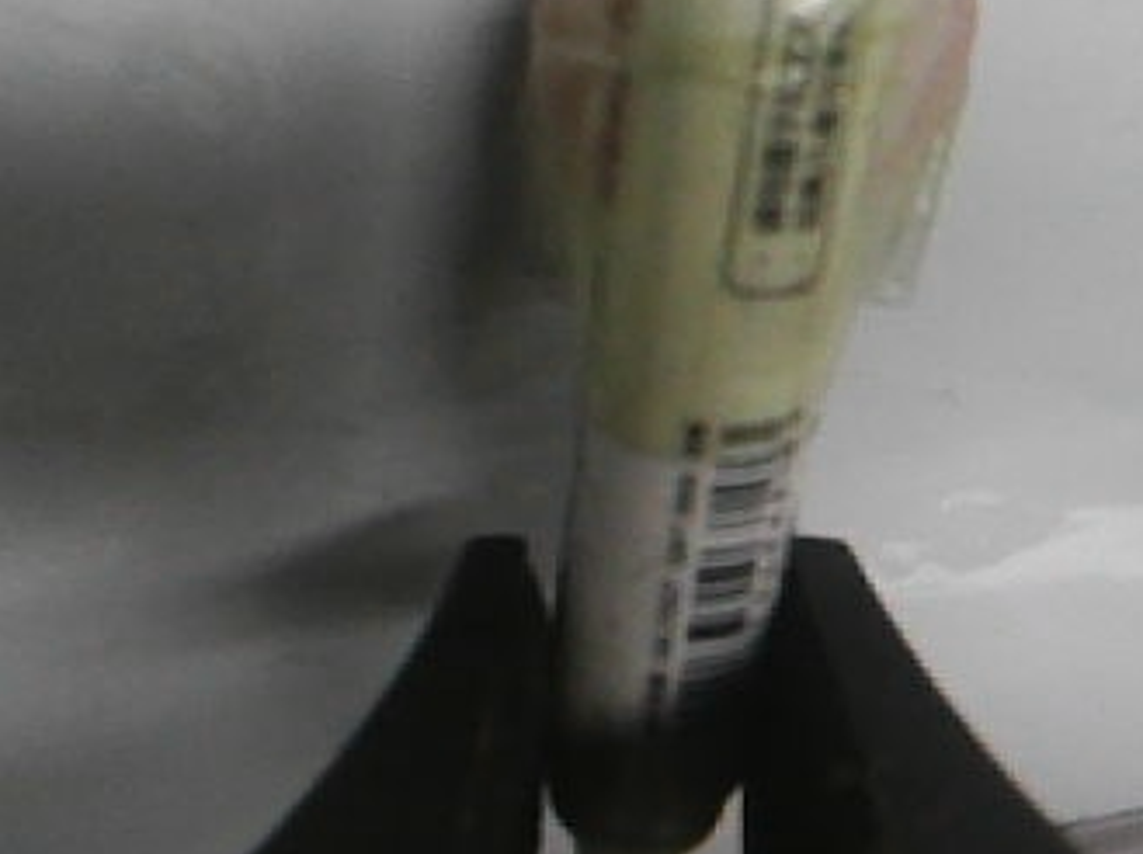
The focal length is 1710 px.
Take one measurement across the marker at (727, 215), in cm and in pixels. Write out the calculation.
Actual size ~ 2.2 cm
Edges: (550, 198), (910, 234)
Size in pixels = sqrt((910 - 550)**2 + (234 - 198)**2) = 362 px
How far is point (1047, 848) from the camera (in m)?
0.08
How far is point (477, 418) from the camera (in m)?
0.13
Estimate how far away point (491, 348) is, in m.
0.13
